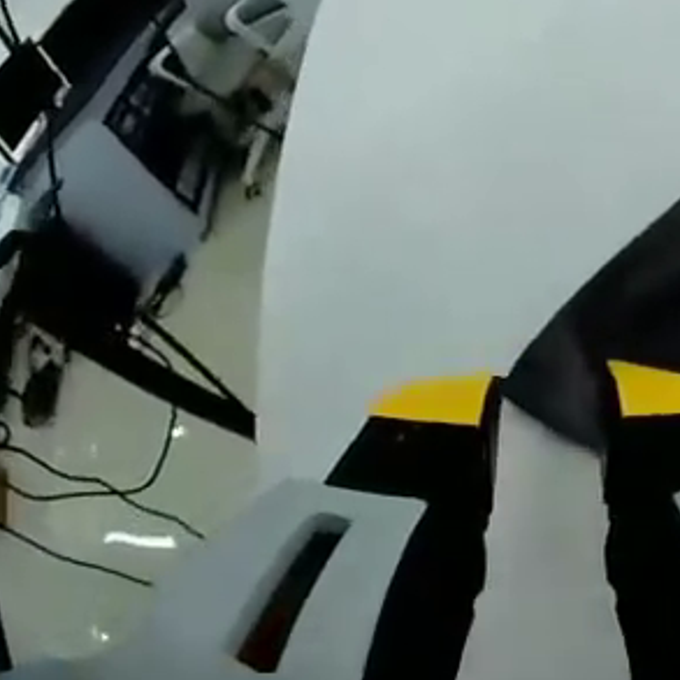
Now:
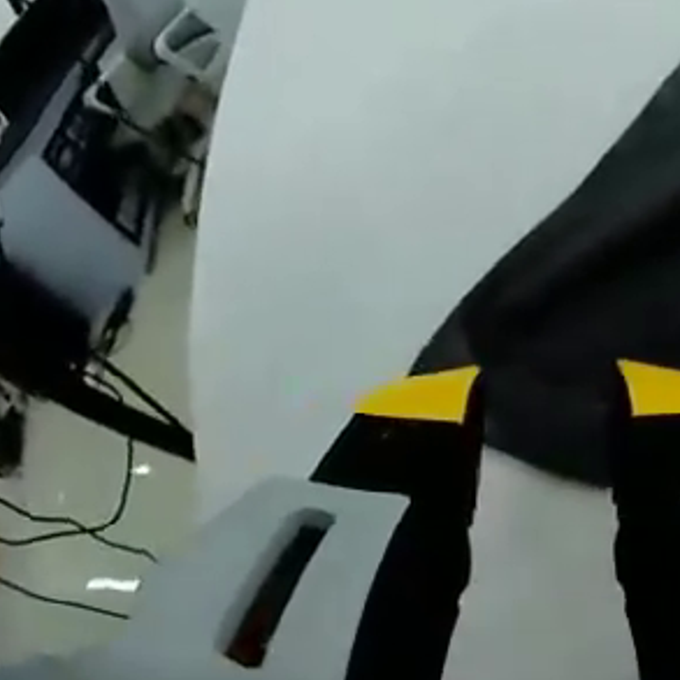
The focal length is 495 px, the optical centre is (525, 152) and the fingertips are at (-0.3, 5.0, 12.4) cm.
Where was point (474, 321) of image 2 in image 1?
[591, 312]
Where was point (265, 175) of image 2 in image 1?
[343, 159]
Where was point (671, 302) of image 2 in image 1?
out of view
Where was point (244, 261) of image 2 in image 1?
[321, 246]
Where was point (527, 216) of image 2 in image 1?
[643, 212]
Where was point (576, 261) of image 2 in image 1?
out of view
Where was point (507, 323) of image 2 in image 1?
[639, 313]
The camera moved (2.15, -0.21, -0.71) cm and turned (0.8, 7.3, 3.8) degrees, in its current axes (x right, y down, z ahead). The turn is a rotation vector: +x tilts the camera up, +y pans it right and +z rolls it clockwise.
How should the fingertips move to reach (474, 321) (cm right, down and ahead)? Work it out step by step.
Match in image 1: (591, 312)
Lens distortion: too large to triangulate
Estimated depth ≈ 16.8 cm
Right of the camera ≈ -1.8 cm
Down from the camera ≈ 6.0 cm
From the fingertips = (right, down, depth) - fingertips = (-1.8, 6.0, 16.8) - (-0.3, 5.0, 12.4) = (-1.5, 1.0, 4.4) cm
Between the fingers? no
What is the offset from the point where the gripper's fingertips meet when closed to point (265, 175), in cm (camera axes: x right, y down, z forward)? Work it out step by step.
Match in image 1: (343, 159)
Lens distortion: too large to triangulate
Estimated depth ≈ 28.2 cm
Right of the camera ≈ -16.4 cm
Down from the camera ≈ 1.5 cm
From the fingertips = (right, down, depth) - fingertips = (-16.4, 1.5, 28.2) - (-0.3, 5.0, 12.4) = (-16.1, -3.5, 15.8) cm
Between the fingers? no
